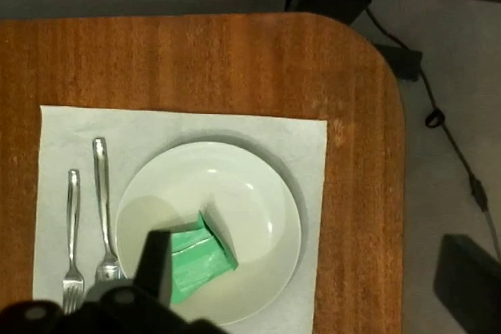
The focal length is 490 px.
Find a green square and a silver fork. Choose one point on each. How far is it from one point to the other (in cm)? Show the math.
Green square: pixel (202, 259), depth ≈ 57.9 cm
Silver fork: pixel (73, 228), depth ≈ 61.7 cm
Gap across the image ≈ 16.5 cm
Depth gap = 61.7 - 57.9 = 3.8 cm
Straight-line distance = √(gap across the image² + depth gap²) = √(16.5² + 3.8²) = 16.9 cm
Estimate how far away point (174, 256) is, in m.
0.58
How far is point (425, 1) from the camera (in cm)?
129.4
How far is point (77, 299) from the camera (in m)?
0.62
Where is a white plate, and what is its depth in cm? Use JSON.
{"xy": [260, 223], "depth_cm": 59.6}
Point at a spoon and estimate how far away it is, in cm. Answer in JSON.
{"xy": [102, 202], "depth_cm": 60.8}
